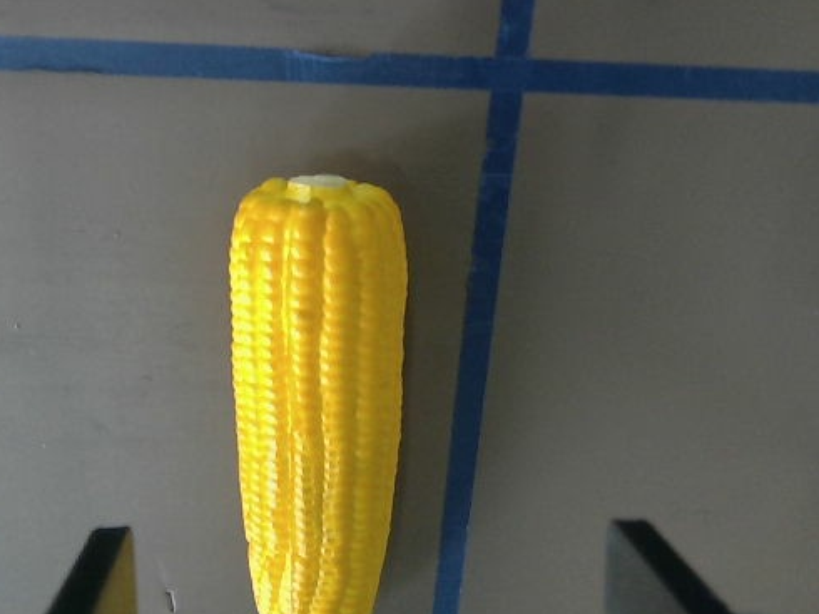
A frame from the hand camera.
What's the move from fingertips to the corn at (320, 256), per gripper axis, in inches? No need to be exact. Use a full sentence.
The TCP reaches the corn at (320, 256) after a tool-frame translation of 0 inches left, 2 inches up and 2 inches forward.
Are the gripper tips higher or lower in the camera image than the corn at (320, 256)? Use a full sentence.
The gripper tips are lower in the camera image.
